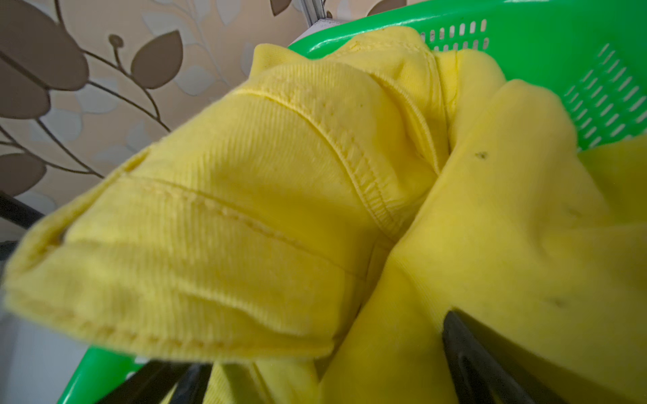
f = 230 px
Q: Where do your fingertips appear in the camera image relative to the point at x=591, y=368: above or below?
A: above
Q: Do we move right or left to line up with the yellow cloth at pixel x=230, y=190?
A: left
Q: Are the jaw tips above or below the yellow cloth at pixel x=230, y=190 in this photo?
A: below
